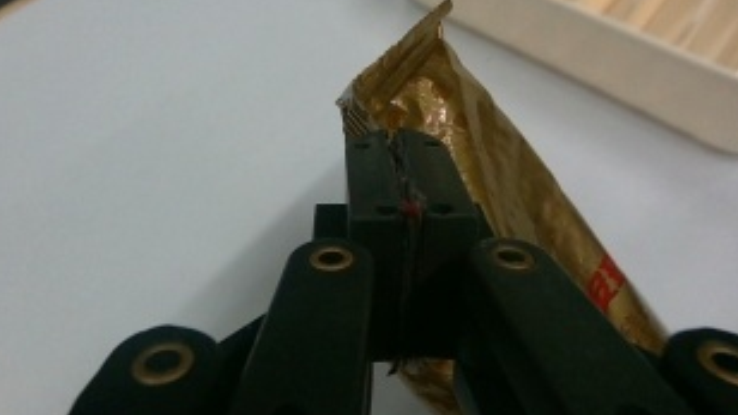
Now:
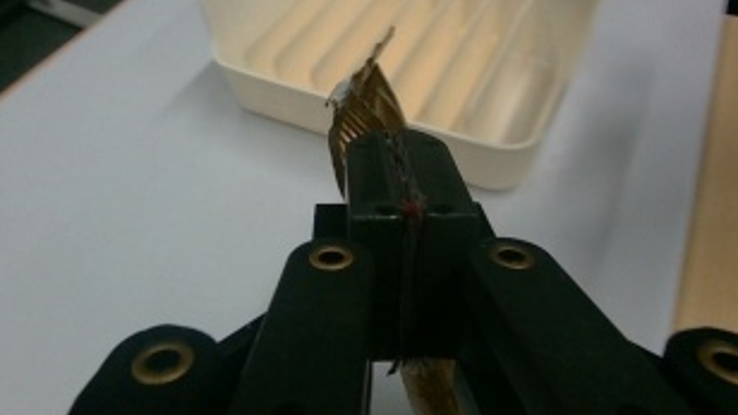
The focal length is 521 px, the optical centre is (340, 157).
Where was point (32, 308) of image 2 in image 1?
[158, 173]
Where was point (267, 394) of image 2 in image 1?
on the gripper
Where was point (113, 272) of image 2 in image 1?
[253, 152]
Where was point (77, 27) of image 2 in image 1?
out of view
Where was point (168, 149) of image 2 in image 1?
[320, 30]
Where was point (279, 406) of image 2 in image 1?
on the gripper
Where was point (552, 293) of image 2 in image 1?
on the gripper
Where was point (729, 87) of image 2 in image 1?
out of view
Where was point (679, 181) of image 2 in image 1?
out of view
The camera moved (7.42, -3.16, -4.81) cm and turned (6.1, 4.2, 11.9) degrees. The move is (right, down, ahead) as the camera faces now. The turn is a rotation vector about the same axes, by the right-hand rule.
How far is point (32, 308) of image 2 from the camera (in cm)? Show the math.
In image 1: (158, 173)
Lens distortion: small
Corrected for the turn = (158, 173) rotated by (-6.1, -4.2, -11.9) degrees = (125, 273)
Parallax in x = 125 - 32 = 93 px
Pixels from centre = 125 - 340 = -215 px
Depth = (focal length · move right - pixels from centre · move ahead) / parallax = (521 · 7.42 - (-215) · (-4.81)) / 93 = (3865.82 - 1034.15) / 93 = 2831.67 / 93 = 30.4 cm
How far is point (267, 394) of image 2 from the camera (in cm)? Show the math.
In image 1: it moves with the camera, so can't triangulate
Depth by eye ≈ 5.0 cm
